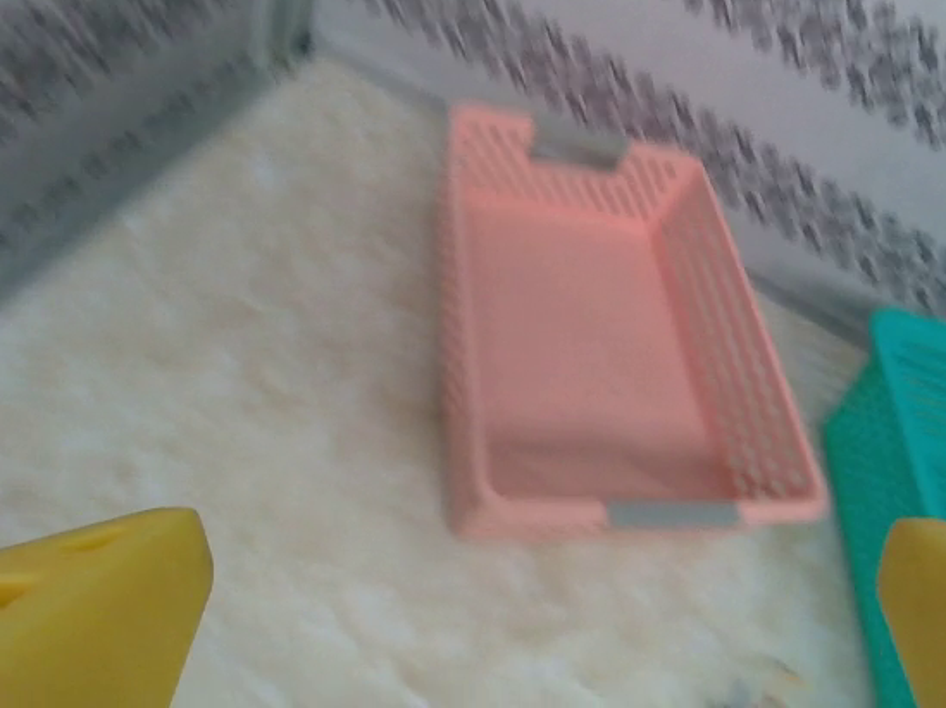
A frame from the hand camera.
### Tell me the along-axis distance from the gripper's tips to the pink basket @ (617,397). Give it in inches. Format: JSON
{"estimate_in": 12.8}

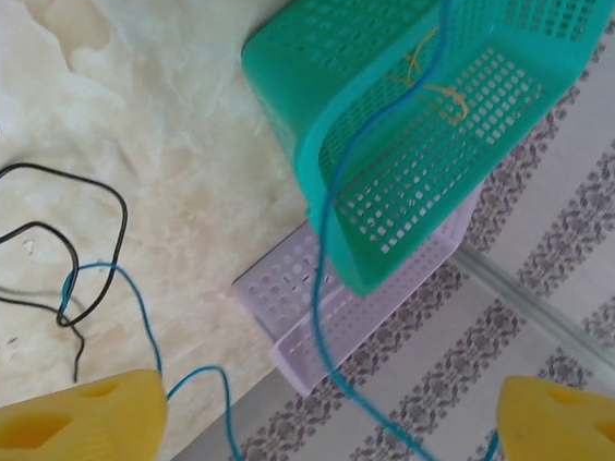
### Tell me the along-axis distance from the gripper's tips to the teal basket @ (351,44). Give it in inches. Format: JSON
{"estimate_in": 6.2}

